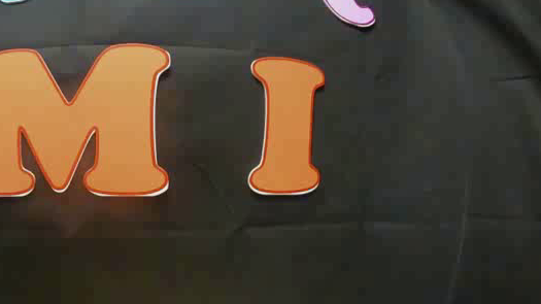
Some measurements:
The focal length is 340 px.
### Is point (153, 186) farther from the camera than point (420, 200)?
no

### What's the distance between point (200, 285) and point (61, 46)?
about 672 millimeters

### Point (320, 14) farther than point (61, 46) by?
about 285 millimeters

